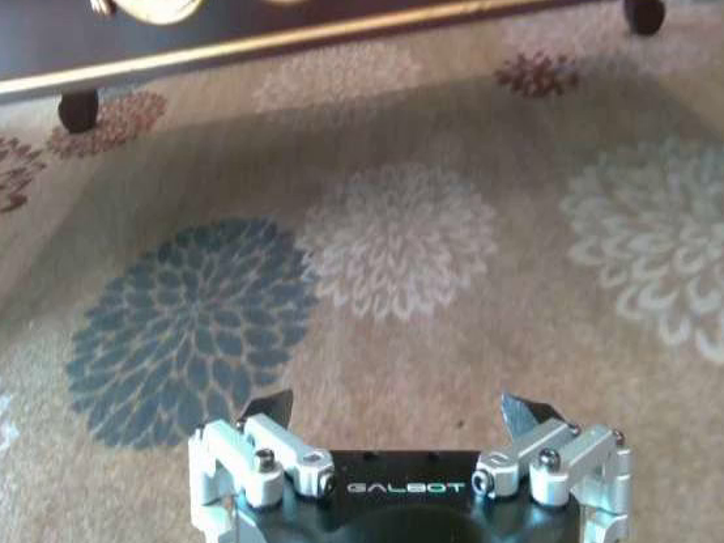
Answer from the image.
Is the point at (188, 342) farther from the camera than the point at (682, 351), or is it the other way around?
The point at (188, 342).
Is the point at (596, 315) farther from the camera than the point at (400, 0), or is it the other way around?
The point at (596, 315).
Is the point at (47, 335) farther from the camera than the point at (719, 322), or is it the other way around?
The point at (47, 335).
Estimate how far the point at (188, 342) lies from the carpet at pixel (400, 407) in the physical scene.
~0.342 m.
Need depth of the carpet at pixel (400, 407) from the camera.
~0.549 m.
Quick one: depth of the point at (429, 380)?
~0.570 m.
